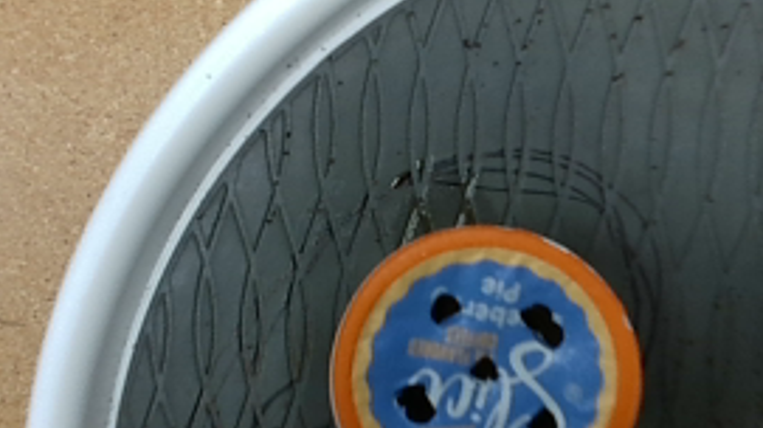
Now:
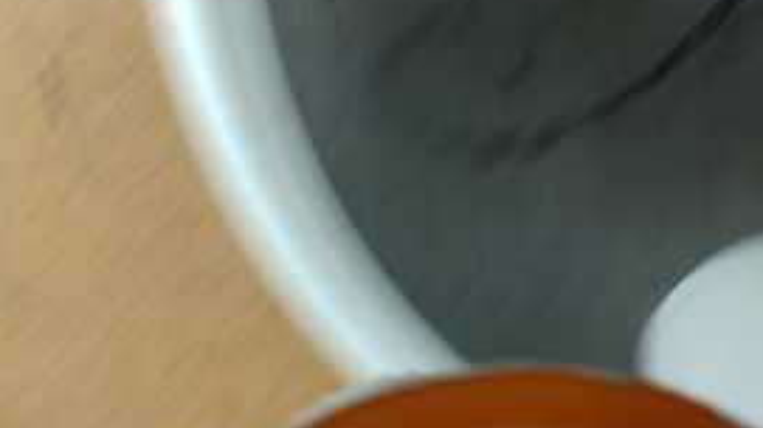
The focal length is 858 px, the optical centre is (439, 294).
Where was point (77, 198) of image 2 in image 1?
out of view
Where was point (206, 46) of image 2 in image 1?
out of view
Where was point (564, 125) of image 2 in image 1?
out of view
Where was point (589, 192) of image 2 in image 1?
out of view
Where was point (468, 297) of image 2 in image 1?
out of view
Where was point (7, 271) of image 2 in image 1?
out of view
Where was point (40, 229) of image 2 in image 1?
out of view
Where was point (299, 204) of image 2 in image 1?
out of view
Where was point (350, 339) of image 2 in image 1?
out of view
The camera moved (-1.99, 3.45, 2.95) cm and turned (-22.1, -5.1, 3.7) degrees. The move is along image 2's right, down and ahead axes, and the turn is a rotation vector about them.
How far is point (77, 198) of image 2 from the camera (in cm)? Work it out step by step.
Match in image 1: out of view, so can't triangulate
Depth ≈ 40.4 cm
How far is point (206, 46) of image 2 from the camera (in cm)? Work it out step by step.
Match in image 1: out of view, so can't triangulate
Depth ≈ 17.0 cm
